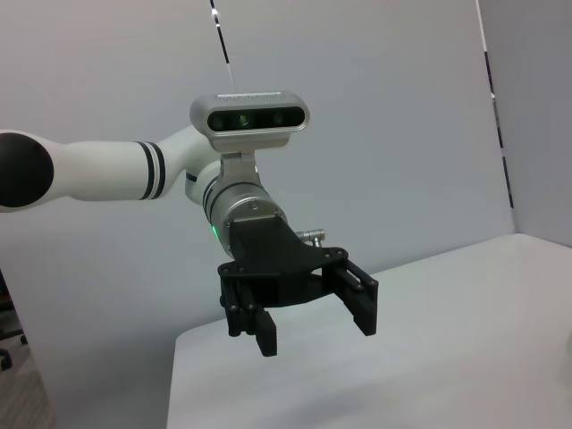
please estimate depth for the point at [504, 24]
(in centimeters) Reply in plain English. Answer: Around 81.0 centimeters.
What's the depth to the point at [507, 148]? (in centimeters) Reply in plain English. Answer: Its depth is about 89.6 centimeters.
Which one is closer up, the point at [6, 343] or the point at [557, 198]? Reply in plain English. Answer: The point at [557, 198] is the nearer one.
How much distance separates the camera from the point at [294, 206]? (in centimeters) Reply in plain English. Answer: About 88.4 centimeters from the camera.
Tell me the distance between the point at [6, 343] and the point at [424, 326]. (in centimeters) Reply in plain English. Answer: About 233.5 centimeters.
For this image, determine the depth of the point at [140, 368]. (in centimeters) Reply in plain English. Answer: The camera is 87.5 centimeters from the point at [140, 368].
